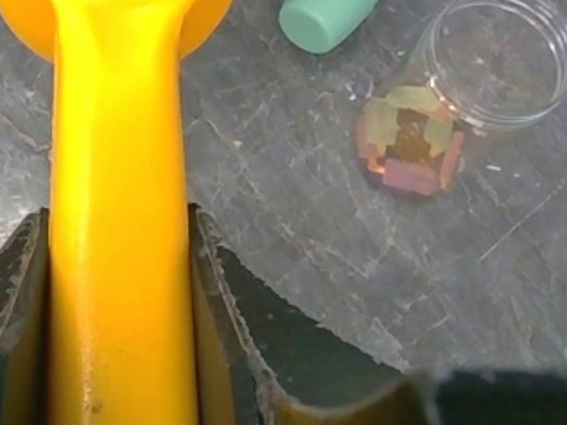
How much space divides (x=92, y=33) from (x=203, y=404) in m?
0.067

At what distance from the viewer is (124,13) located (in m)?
0.137

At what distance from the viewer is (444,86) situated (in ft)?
1.141

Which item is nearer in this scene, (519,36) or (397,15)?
(519,36)

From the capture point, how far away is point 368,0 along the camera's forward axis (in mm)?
440

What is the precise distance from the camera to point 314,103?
0.455 m

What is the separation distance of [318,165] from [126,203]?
0.329 metres

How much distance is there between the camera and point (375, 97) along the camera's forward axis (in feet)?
1.485

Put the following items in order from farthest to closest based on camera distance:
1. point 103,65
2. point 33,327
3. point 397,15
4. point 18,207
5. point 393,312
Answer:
point 397,15 → point 393,312 → point 18,207 → point 103,65 → point 33,327

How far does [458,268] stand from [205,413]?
1.171ft

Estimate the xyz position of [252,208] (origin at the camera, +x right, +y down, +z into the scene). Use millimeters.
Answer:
(-19, -2, 429)

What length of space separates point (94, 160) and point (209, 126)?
318mm

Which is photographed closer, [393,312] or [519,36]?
[519,36]

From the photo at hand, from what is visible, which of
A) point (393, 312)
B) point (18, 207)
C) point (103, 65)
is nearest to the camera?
point (103, 65)

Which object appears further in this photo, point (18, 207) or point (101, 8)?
point (18, 207)

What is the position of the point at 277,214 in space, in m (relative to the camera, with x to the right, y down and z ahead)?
(-0.005, 0.000, 0.431)

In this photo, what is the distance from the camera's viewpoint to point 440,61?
350mm

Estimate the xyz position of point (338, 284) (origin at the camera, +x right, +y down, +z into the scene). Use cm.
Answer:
(2.6, 3.7, 42.8)

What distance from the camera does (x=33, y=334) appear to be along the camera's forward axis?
0.326 ft

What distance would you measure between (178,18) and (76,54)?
0.021m

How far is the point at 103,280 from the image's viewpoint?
112 mm

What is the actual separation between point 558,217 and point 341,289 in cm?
13.2

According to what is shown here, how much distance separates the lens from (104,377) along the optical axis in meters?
0.106
